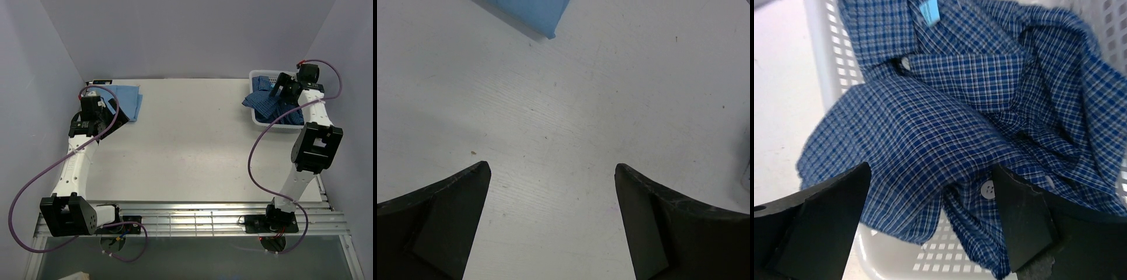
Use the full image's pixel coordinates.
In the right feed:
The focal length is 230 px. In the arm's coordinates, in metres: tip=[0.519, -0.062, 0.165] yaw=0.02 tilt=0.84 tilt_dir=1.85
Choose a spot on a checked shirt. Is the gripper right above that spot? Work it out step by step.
Checked shirt: pixel (929, 134)
Where the gripper would land: (930, 169)
Offset right in the image ≈ -0.004 m
Offset up in the image ≈ 0.022 m
Image right, in the arm's axes = (cos(yaw), sin(yaw)) = (cos(0.02), sin(0.02)) = (1.000, 0.020)
Image up, in the arm's axes = (-sin(yaw), cos(yaw)) = (-0.020, 1.000)
Move = offset right × image right + offset up × image up = -0.004 × (1.000, 0.020) + 0.022 × (-0.020, 1.000) = (-0.004, 0.022) m
Target = tip + move = (0.519, -0.062) + (-0.004, 0.022) = (0.515, -0.040) m
Distance to move = √((-0.004)² + 0.022²) = 0.022 m
Lined up (within 0.02 m)? 0.022 ≥ 0.02, so no
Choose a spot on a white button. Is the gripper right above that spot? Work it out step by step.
White button: pixel (987, 189)
Where the gripper would land: (930, 169)
Offset right in the image ≈ 0.036 m
Offset up in the image ≈ -0.016 m
Image right, in the arm's axes = (cos(yaw), sin(yaw)) = (cos(0.02), sin(0.02)) = (1.000, 0.020)
Image up, in the arm's axes = (-sin(yaw), cos(yaw)) = (-0.020, 1.000)
Move = offset right × image right + offset up × image up = 0.036 × (1.000, 0.020) + (-0.016) × (-0.020, 1.000) = (0.036, -0.015) m
Target = tip + move = (0.519, -0.062) + (0.036, -0.015) = (0.555, -0.077) m
Distance to move = √(0.036² + (-0.015)²) = 0.039 m
Lined up (within 0.02 m)? 0.039 ≥ 0.02, so no
